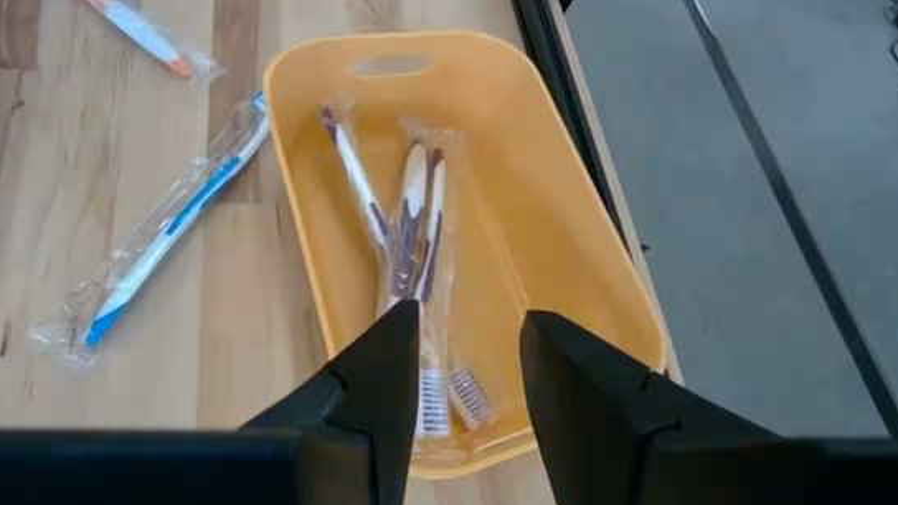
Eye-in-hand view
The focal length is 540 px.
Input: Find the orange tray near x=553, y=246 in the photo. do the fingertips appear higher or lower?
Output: lower
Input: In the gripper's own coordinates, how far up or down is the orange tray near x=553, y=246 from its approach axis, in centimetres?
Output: 5.5 centimetres down
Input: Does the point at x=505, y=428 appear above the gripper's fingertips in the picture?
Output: no
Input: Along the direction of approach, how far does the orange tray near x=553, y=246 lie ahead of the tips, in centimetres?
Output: approximately 17.4 centimetres
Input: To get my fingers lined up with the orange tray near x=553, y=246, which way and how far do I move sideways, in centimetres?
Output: 6.1 centimetres to the right
